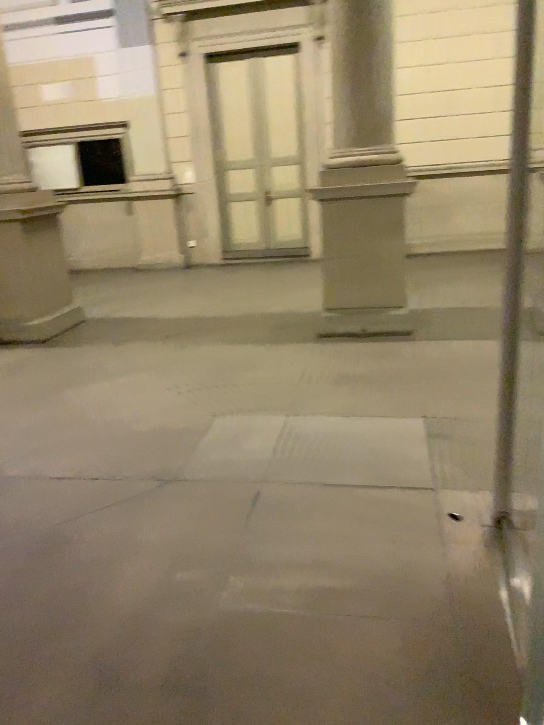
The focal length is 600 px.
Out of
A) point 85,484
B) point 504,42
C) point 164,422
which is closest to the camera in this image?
point 504,42

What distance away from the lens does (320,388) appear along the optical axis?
168 inches

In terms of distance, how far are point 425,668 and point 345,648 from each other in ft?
0.84

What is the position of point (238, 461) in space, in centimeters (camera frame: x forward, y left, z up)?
(330, 18, -59)

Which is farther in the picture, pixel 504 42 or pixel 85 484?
pixel 85 484

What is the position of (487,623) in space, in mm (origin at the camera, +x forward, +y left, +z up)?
(2014, -726, -900)

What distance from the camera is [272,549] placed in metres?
2.51

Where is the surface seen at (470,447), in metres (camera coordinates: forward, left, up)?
(3.26, -1.08, -0.50)

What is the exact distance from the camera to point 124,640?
6.80 feet

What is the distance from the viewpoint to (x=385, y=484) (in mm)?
2955

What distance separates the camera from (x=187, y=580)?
2355 millimetres

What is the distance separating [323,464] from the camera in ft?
10.5

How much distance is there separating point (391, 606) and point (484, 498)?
34.0 inches

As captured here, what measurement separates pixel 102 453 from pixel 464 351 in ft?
9.18

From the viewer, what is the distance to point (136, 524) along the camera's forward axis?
109 inches

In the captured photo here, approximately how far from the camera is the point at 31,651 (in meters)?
2.06

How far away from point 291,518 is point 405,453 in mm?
845

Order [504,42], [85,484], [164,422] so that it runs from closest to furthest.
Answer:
[504,42] < [85,484] < [164,422]

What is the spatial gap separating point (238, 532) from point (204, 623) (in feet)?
1.84

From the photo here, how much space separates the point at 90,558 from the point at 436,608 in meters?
1.41

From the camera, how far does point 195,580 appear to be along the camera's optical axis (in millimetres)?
2352
